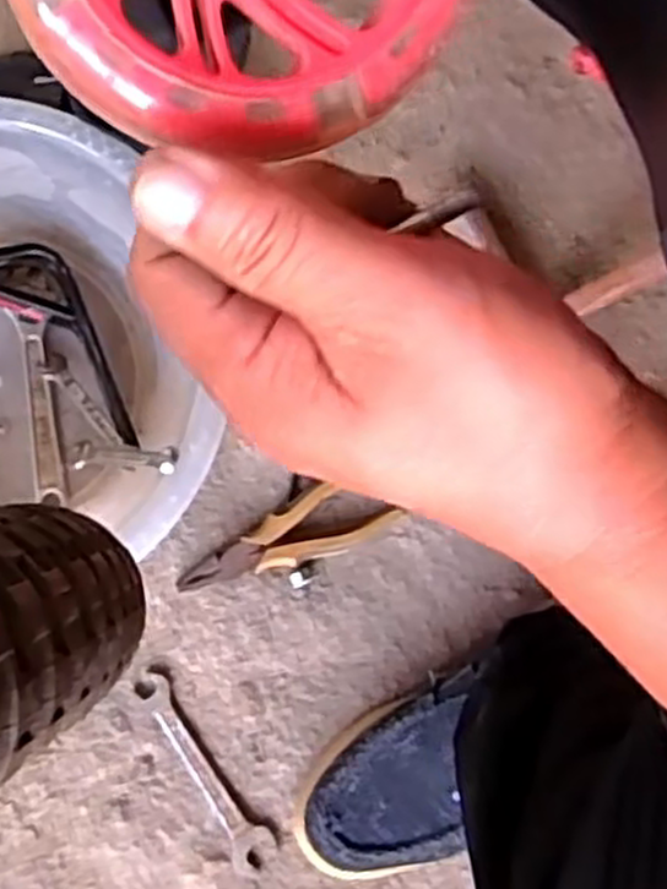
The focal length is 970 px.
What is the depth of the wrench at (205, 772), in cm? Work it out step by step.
Opposite edges: (147, 668), (264, 865)
Physical span parallel to the image plane ~ 16.2 cm
Apparent span = sqrt((264 - 147)**2 + (865 - 668)**2) = 229 px
Depth = focal length * physical span / apparent span = 970 * 16.2 / 229 = 68.6 cm
